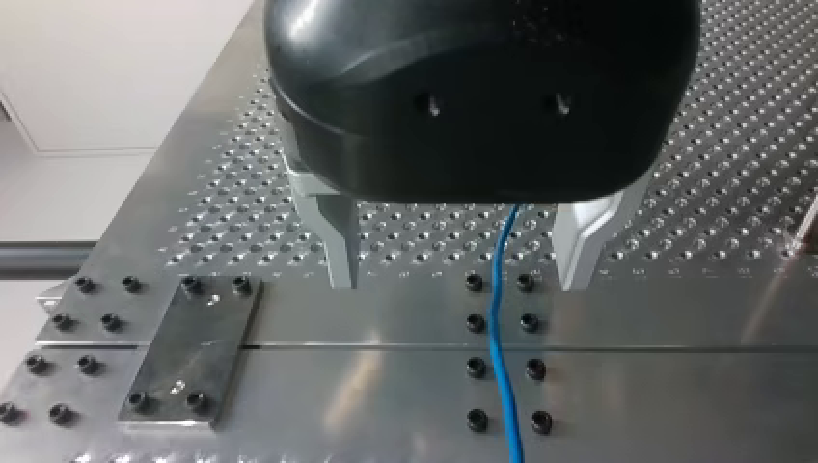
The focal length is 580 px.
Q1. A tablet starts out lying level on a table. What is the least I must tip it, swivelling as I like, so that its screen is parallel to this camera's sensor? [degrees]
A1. 48

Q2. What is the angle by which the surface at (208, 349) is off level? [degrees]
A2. 1

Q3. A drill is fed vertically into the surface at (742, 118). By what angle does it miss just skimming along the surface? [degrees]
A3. 90

